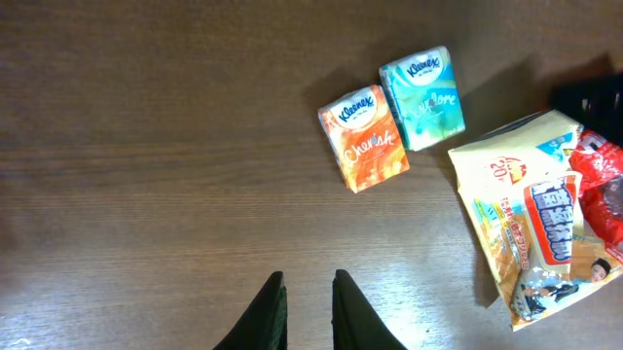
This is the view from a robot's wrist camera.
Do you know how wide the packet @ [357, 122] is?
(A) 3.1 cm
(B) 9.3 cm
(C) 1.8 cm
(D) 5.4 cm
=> D
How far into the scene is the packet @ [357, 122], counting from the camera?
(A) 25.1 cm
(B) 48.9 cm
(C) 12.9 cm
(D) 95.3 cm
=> A
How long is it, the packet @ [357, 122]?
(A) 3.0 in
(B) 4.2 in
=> A
